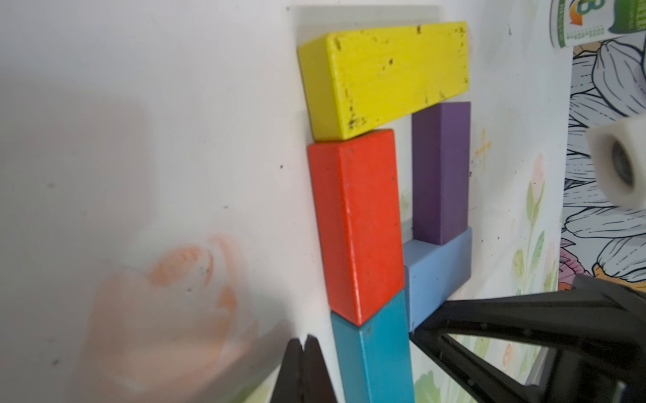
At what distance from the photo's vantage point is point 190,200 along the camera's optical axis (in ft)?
0.241

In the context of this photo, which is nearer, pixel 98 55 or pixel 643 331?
pixel 98 55

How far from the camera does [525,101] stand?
244 mm

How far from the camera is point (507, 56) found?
207 millimetres

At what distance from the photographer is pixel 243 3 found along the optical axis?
76 millimetres

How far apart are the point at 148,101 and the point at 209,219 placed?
0.101 ft

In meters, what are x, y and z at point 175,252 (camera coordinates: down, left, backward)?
(0.012, 0.038, -0.073)

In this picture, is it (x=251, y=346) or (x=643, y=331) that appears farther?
(x=643, y=331)

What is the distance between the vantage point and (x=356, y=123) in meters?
0.089

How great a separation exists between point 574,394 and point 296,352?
0.121 metres

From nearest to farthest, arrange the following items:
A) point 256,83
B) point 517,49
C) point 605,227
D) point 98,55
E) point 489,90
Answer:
point 98,55 < point 256,83 < point 489,90 < point 517,49 < point 605,227

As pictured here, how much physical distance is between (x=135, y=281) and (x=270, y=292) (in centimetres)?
4.0

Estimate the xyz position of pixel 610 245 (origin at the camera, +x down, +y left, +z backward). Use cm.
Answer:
(5.9, -40.7, -44.0)

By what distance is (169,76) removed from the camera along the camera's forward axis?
2.60 inches

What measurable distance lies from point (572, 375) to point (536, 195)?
213 millimetres

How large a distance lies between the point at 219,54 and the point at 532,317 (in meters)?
0.152

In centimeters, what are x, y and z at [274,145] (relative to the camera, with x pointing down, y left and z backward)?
(-1.7, 1.5, -8.9)

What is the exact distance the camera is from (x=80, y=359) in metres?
0.062

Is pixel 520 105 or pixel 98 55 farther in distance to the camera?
pixel 520 105

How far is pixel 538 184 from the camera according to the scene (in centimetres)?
30.1

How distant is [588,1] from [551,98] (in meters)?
0.079

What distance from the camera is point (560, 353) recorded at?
0.415 ft

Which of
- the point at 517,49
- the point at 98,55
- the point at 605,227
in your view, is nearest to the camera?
the point at 98,55
